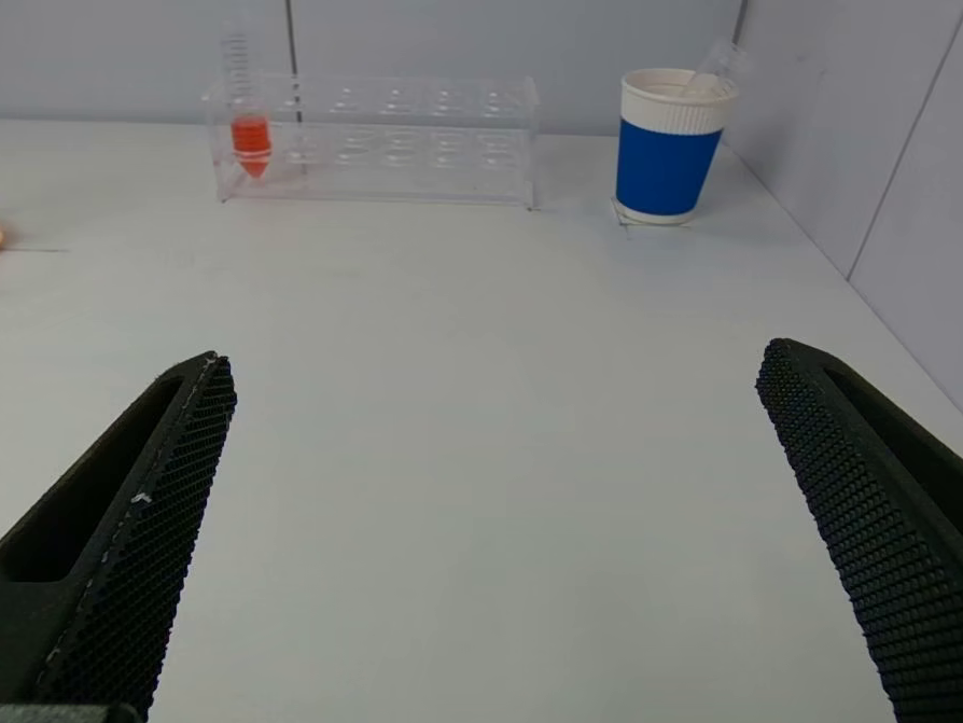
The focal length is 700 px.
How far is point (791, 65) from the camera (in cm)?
53.1
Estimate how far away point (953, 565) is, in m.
0.077
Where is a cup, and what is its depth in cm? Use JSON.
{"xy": [669, 120], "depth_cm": 45.2}
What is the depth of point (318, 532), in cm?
27.7
